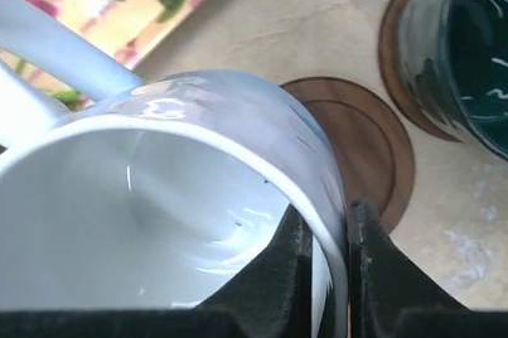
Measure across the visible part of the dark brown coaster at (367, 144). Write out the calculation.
Actual size ~ 7.5 cm
Edge pixels: (326, 76), (404, 213)
Size in the image = sqrt((404 - 326)**2 + (213 - 76)**2) = 158 px
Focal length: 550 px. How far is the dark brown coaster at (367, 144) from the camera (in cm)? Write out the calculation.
Distance from the camera = focal length * actual size / size in the image = 550 * 7.5 / 158 = 26.1 cm
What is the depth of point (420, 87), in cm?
20.9
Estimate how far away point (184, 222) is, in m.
0.177
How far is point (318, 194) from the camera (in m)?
0.117
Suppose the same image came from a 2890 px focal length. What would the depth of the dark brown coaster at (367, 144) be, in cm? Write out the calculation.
Distance from the camera = focal length * actual size / size in the image = 2890 * 7.5 / 158 = 137.2 cm
